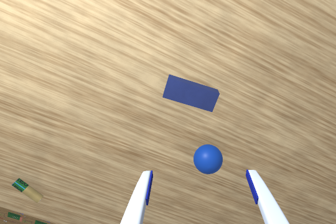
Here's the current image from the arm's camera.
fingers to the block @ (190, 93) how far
approximately 227 mm

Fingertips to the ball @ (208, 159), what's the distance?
approximately 240 mm

